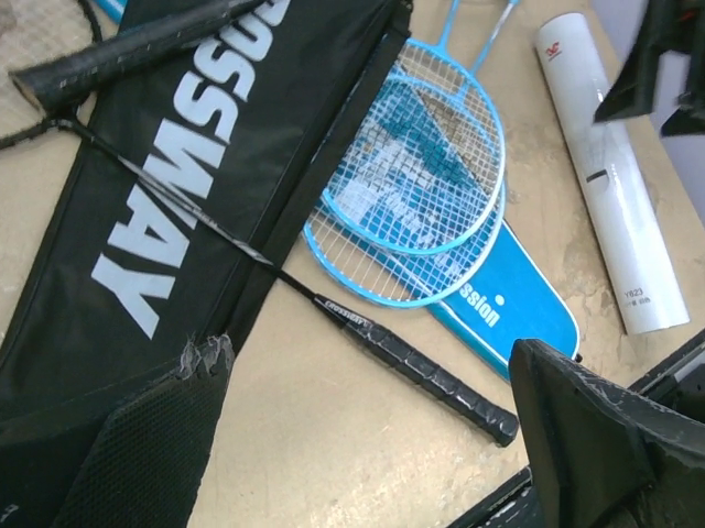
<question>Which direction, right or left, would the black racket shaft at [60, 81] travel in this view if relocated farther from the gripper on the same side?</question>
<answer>left</answer>
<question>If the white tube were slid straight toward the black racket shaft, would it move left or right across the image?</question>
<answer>left</answer>
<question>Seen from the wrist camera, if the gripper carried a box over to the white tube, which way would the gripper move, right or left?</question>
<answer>right</answer>
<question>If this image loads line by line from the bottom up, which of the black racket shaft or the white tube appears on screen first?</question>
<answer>the white tube</answer>
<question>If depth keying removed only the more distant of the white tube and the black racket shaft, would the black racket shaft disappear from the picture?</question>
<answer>no</answer>
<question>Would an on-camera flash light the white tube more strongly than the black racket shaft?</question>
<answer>no</answer>
